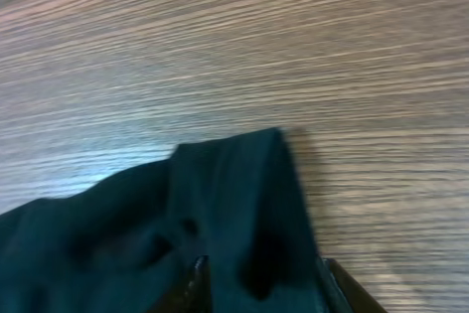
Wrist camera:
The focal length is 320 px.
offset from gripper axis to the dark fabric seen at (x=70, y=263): Left 3.9 inches, down 1.7 inches.
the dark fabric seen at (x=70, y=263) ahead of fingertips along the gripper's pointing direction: 1.9 inches.
